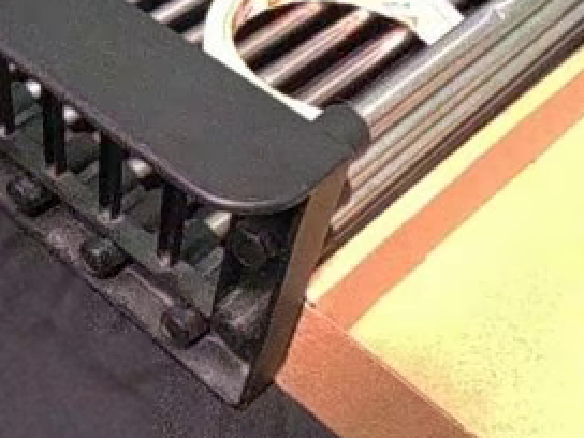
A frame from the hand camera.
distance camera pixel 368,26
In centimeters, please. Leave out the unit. 32.8
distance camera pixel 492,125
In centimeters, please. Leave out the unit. 25.4
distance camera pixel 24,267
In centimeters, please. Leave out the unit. 24.0
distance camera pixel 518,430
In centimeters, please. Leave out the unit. 23.1
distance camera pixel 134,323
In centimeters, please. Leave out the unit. 23.3
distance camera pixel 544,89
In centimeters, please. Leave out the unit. 27.0
